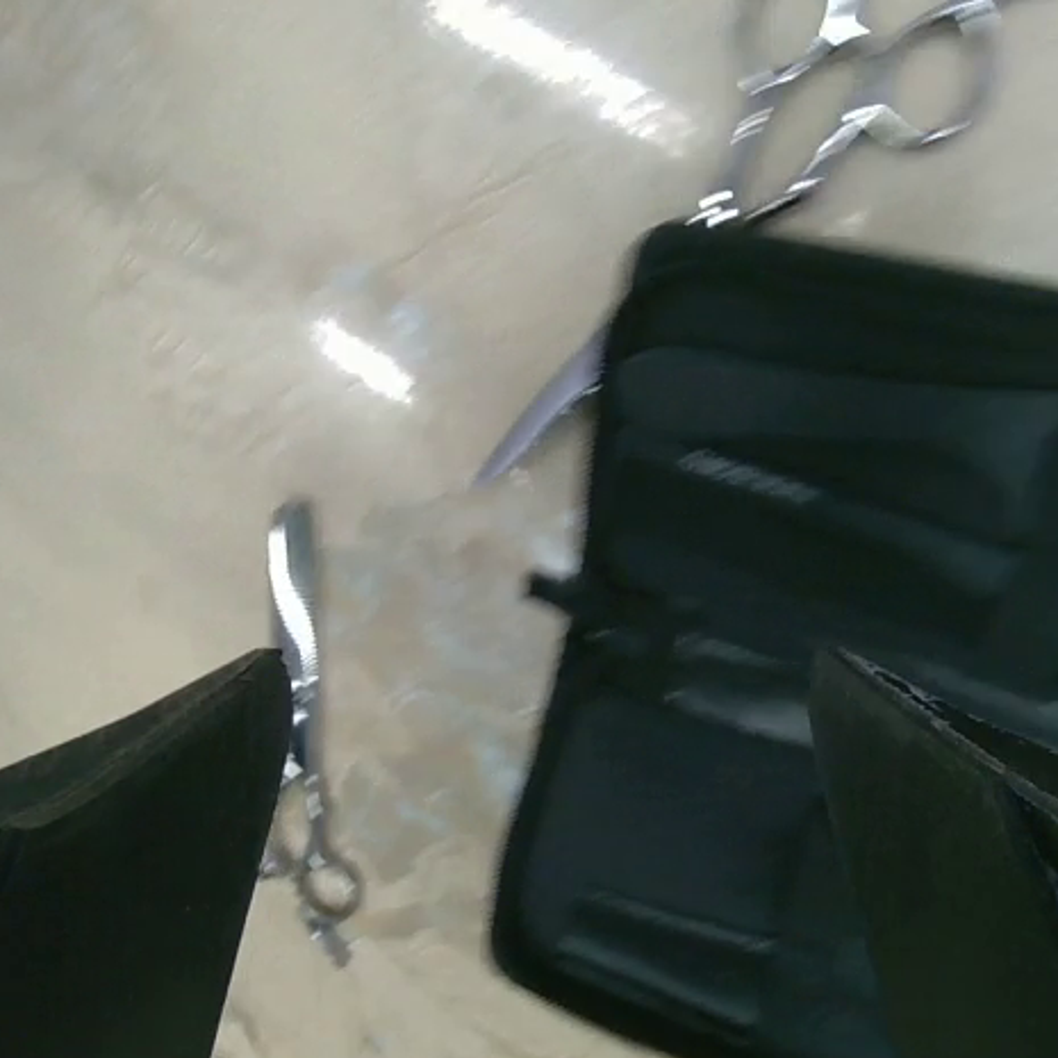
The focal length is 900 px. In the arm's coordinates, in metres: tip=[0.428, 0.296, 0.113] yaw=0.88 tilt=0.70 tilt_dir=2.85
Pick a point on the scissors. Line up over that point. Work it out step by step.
Scissors: at (842, 35)
Spot straight below the gripper: (653, 555)
Error right in the image: about 0.038 m
Error up in the image: about 0.117 m
Image right, in the arm's axes = (cos(yaw), sin(yaw)) = (cos(0.88), sin(0.88)) = (0.637, 0.771)
Image up, in the arm's axes = (-sin(yaw), cos(yaw)) = (-0.771, 0.637)
Move = error right * image right + error up * image up = 0.038 * (0.637, 0.771) + 0.117 * (-0.771, 0.637) = (-0.066, 0.104) m
New position = tip + move = (0.428, 0.296) + (-0.066, 0.104) = (0.362, 0.400) m
Length of the move = sqrt((-0.066)^2 + 0.104^2) = 0.123 m
Already lined up (within 0.02 m)? 0.123 >= 0.02, so no
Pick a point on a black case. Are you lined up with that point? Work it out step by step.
Black case: at (988, 488)
Spot straight below the gripper: (653, 555)
Error right in the image: about 0.075 m
Error up in the image: about 0.022 m
Image right, in the arm's axes = (cos(yaw), sin(yaw)) = (cos(0.88), sin(0.88)) = (0.637, 0.771)
Image up, in the arm's axes = (-sin(yaw), cos(yaw)) = (-0.771, 0.637)
Move = error right * image right + error up * image up = 0.075 * (0.637, 0.771) + 0.022 * (-0.771, 0.637) = (0.031, 0.072) m
New position = tip + move = (0.428, 0.296) + (0.031, 0.072) = (0.459, 0.368) m
Length of the move = sqrt(0.031^2 + 0.072^2) = 0.078 m
Lined up (within 0.02 m)? 0.078 >= 0.02, so no
